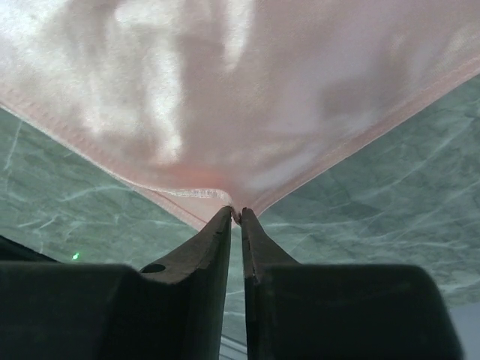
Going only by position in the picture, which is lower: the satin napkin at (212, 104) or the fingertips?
the fingertips
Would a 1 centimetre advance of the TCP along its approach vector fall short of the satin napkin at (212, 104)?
yes
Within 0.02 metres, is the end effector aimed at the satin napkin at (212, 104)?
no
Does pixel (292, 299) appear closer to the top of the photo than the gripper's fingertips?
no
